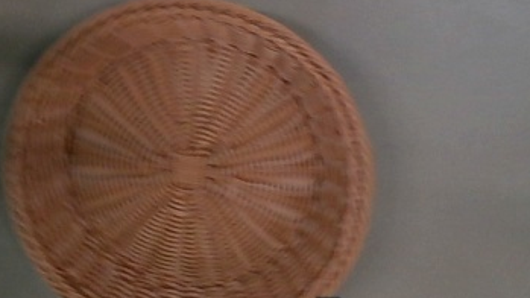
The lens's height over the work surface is 49.9 cm.
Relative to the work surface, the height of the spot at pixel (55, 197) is 2.9 cm.
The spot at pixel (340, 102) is 4.7 cm above the work surface.
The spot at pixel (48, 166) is 3.0 cm above the work surface.
